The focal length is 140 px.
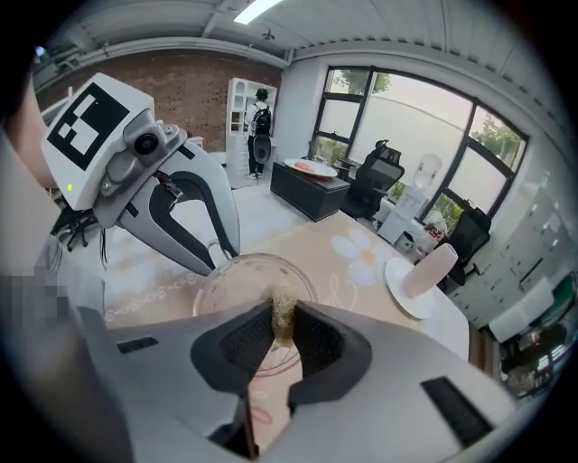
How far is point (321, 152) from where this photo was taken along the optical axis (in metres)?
2.638

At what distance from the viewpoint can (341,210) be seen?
130.2 cm

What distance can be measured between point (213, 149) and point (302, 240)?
10.418ft

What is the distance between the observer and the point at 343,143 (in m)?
2.205

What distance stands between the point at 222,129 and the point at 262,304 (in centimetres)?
332.6

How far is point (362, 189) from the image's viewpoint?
1.486 metres

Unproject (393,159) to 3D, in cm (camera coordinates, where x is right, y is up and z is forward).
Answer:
(120.6, 83.1, 117.5)

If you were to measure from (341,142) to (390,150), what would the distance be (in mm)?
1316

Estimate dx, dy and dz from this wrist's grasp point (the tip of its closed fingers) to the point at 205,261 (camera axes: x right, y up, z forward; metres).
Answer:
(-0.061, 0.029, -0.001)

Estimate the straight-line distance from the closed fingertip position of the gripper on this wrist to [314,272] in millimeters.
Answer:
142

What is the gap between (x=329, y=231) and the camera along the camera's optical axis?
1.083ft

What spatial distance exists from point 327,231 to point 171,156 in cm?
32.1

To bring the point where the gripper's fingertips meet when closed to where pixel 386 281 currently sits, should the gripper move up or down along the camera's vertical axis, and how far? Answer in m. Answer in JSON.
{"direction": "down", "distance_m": 0.047}

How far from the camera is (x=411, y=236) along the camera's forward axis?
5.130 ft

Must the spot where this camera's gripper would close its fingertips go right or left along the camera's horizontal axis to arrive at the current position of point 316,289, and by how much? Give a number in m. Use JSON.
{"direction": "right", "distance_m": 0.058}

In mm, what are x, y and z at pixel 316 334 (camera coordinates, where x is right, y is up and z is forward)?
(19, -61, 72)

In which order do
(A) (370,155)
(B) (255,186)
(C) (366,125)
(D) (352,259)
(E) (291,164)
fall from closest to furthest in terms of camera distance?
1. (D) (352,259)
2. (E) (291,164)
3. (B) (255,186)
4. (A) (370,155)
5. (C) (366,125)

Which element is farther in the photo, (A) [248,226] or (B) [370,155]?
(B) [370,155]

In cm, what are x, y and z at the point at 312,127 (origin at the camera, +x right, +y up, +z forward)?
(56.7, 219.6, 235.1)

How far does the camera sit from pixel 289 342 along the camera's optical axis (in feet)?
0.322

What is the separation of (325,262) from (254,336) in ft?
0.680

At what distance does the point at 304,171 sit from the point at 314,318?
31.8 cm

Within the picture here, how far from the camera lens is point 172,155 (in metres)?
0.086

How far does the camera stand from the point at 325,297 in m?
0.201

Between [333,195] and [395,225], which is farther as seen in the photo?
[395,225]

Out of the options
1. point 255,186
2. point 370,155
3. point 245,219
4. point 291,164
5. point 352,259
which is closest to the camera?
point 352,259

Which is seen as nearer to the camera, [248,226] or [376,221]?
[248,226]
